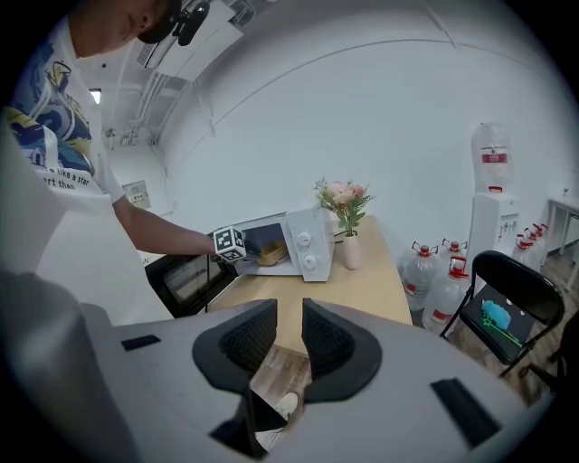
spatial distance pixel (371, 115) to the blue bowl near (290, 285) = No blue bowl in this image
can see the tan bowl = Yes
